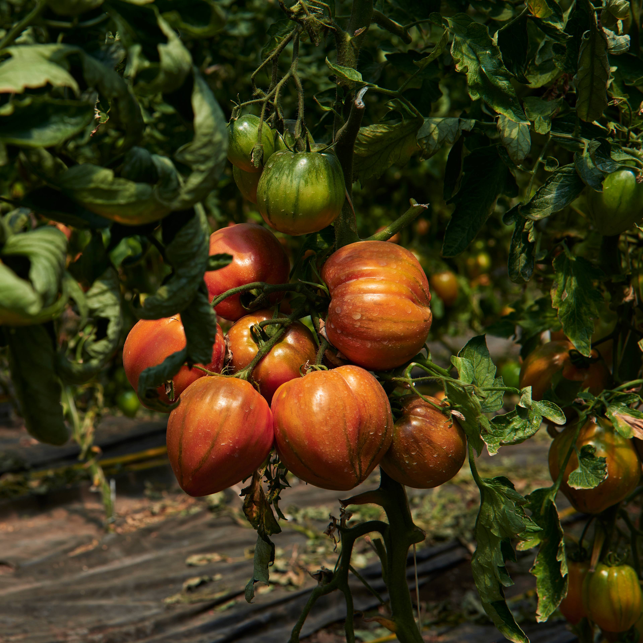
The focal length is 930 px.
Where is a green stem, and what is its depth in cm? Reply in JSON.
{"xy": [399, 222], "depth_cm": 64.1}
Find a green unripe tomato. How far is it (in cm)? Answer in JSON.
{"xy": [301, 191], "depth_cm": 58.2}
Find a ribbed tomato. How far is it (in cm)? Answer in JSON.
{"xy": [377, 304], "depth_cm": 57.6}
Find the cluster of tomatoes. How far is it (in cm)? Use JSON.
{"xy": [297, 400], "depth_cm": 56.6}
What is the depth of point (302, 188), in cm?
58.2
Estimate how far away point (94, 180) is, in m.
0.430
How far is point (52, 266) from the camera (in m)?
0.420
